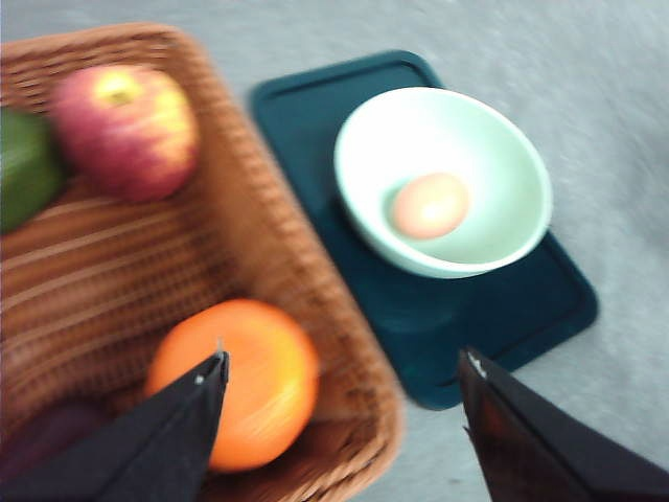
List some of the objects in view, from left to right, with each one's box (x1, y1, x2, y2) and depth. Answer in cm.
- brown woven basket: [0, 23, 401, 502]; 27.4 cm
- green vegetable: [0, 108, 67, 234]; 25.5 cm
- dark purple vegetable: [0, 402, 110, 482]; 18.8 cm
- red yellow apple: [51, 65, 199, 202]; 24.7 cm
- orange fruit: [145, 299, 318, 472]; 20.9 cm
- dark teal tray: [252, 51, 597, 409]; 33.2 cm
- light green bowl: [334, 88, 552, 278]; 34.6 cm
- brown egg: [392, 173, 469, 239]; 33.4 cm

